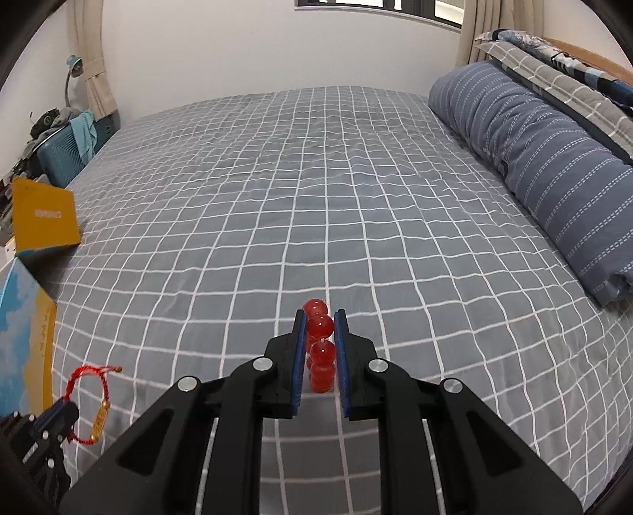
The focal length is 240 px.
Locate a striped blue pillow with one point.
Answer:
(545,166)

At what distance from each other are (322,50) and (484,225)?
0.899 metres

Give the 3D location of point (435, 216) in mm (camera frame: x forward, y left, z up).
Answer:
(348, -175, 65)

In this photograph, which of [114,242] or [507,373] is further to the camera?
[114,242]

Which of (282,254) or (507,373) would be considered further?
(282,254)

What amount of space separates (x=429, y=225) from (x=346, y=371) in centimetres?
30.9

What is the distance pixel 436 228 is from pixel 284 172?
0.296 meters

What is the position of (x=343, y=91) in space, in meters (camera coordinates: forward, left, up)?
(0.776, -0.076, 0.638)

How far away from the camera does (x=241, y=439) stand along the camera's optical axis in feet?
0.139

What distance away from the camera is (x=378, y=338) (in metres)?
0.212

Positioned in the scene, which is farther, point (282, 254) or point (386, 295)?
point (282, 254)

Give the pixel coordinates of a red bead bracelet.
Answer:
(321, 349)

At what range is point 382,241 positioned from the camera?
12.11 inches

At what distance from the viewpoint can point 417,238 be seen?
1.019ft

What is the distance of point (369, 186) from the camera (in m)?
0.409

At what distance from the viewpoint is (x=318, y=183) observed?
418 mm

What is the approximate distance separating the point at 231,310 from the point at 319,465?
0.552 feet

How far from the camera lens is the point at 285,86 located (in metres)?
0.822

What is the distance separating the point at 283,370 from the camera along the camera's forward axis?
7.2cm
